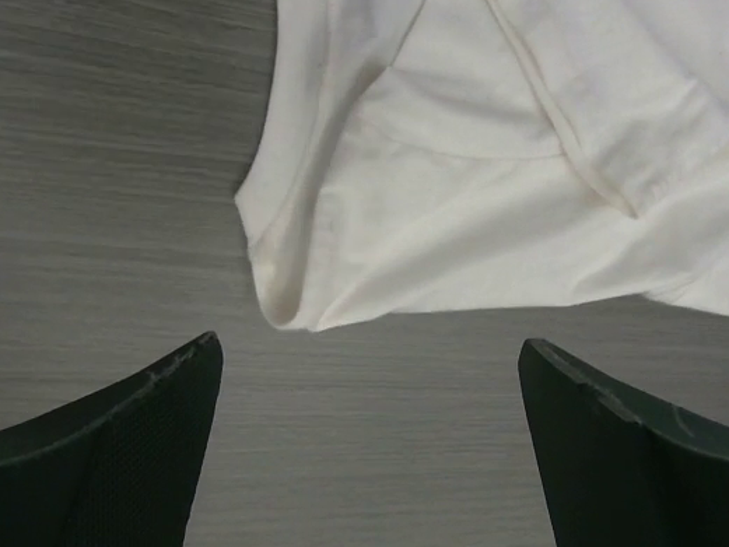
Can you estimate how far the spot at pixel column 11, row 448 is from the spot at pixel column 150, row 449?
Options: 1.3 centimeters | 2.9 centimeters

2.9 centimeters

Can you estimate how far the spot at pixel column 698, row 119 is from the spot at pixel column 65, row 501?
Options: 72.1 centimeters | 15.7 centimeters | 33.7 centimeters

33.7 centimeters

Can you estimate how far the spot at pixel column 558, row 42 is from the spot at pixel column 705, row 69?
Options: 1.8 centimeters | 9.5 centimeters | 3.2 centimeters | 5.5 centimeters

9.5 centimeters

